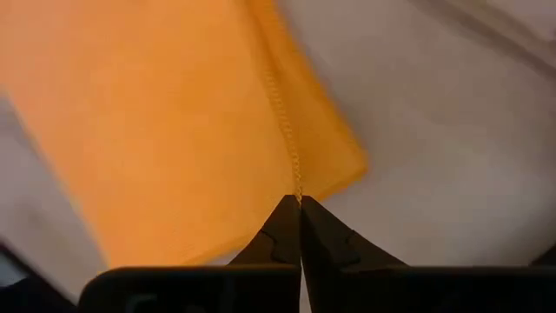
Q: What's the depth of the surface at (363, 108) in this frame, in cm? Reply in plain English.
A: About 14.6 centimetres.
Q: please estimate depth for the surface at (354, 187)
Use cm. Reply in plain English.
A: Maybe 15.6 centimetres.
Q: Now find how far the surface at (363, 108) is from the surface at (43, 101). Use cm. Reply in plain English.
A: Close to 22.3 centimetres.
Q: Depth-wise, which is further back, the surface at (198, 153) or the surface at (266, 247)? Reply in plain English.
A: My answer is the surface at (198, 153).
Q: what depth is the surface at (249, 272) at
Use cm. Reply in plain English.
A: Looks like 3.5 centimetres.
